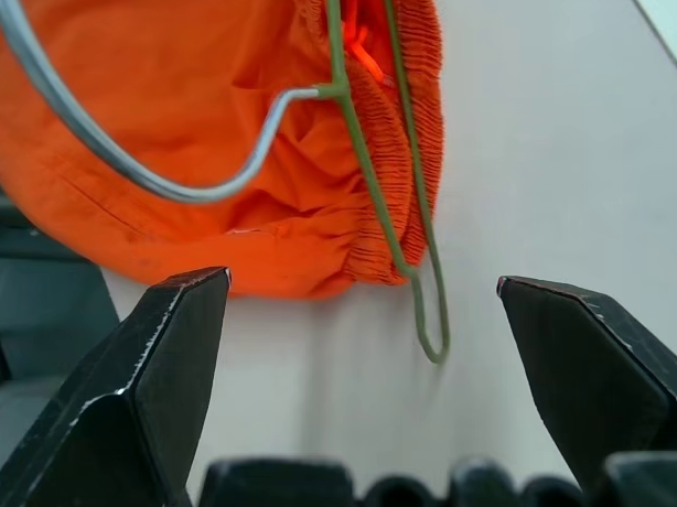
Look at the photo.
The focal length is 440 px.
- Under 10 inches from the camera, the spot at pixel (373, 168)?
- yes
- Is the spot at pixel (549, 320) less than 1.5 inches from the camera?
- no
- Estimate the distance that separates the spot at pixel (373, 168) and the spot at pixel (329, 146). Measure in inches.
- 1.0 inches
